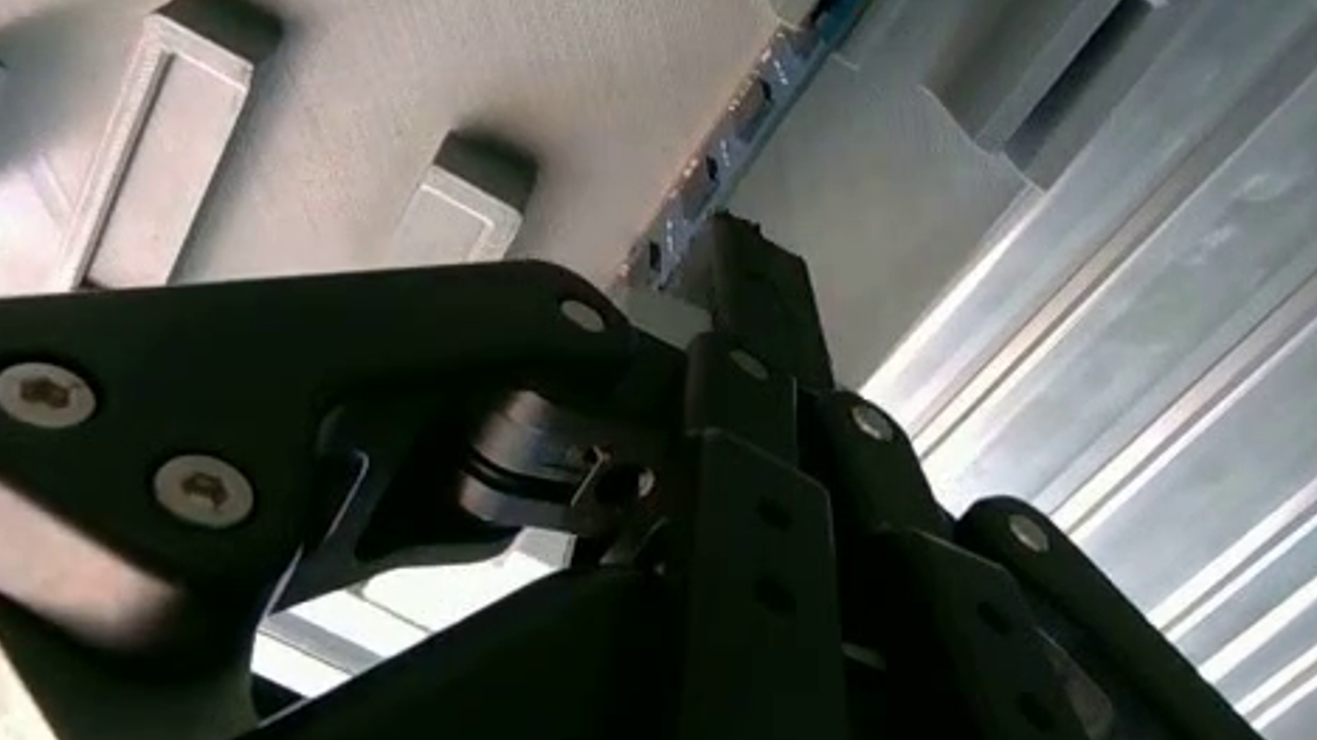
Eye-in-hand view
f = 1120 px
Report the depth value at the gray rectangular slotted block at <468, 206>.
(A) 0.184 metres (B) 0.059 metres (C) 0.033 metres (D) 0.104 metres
(A)

